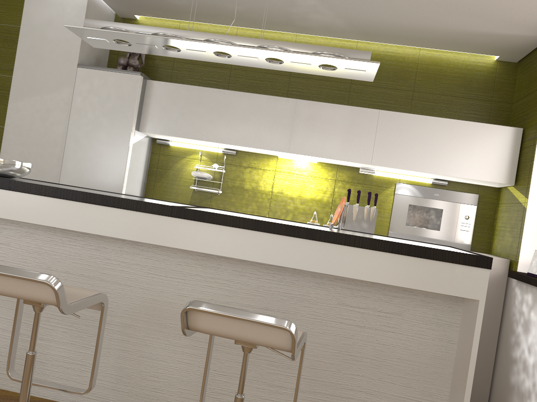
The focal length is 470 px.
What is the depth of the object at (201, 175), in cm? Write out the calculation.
Edge pixels: (191, 173), (211, 176)
True size ~ 17.7 cm
Apparent size = sqrt((211 - 191)**2 + (176 - 173)**2) = 20 px
Distance = focal length * true size / apparent size = 470 * 17.7 / 20 = 415.9 cm
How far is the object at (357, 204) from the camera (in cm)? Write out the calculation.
Edge pixels: (359, 190), (353, 220)
True size ~ 25.1 cm
Apparent size = sqrt((359 - 353)**2 + (220 - 190)**2) = 31 px
Distance = focal length * true size / apparent size = 470 * 25.1 / 31 = 380.5 cm
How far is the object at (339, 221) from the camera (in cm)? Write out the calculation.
Edge pixels: (346, 208), (329, 228)
True size ~ 15.1 cm
Apparent size = sqrt((346 - 329)**2 + (228 - 208)**2) = 26 px
Distance = focal length * true size / apparent size = 470 * 15.1 / 26 = 273.0 cm
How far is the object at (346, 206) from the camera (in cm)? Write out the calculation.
Edge pixels: (349, 188), (341, 228)
True size ~ 33.1 cm
Apparent size = sqrt((349 - 341)**2 + (228 - 188)**2) = 41 px
Distance = focal length * true size / apparent size = 470 * 33.1 / 41 = 379.4 cm
